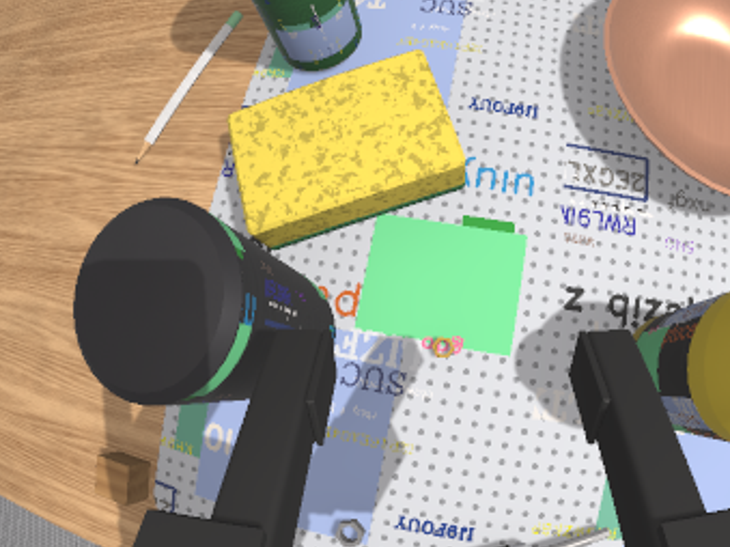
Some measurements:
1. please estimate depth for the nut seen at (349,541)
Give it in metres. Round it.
0.23
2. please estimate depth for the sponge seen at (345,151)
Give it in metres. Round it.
0.24
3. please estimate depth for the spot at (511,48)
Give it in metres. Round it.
0.27
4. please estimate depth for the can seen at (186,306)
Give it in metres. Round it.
0.14
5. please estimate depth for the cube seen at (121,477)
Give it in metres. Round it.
0.24
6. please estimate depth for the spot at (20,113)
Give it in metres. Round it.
0.34
